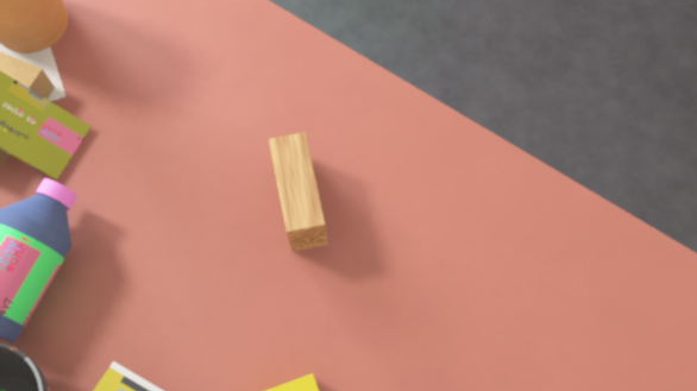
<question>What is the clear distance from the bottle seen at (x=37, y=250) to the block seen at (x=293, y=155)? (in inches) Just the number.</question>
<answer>6.7</answer>
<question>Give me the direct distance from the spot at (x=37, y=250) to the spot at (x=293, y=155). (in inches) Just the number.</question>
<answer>8.6</answer>
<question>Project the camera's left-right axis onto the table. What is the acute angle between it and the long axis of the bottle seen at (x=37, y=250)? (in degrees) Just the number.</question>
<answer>67</answer>
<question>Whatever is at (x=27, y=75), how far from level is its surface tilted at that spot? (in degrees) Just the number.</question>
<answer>1</answer>
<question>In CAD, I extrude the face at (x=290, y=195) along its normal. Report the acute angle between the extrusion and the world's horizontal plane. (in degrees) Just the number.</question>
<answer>90</answer>
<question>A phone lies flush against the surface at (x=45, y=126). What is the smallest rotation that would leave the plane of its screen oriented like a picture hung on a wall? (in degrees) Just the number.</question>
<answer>59</answer>
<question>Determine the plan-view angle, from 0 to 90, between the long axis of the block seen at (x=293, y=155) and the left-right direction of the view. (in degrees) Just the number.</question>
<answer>78</answer>
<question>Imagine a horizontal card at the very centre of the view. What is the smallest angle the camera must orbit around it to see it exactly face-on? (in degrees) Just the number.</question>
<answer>24</answer>
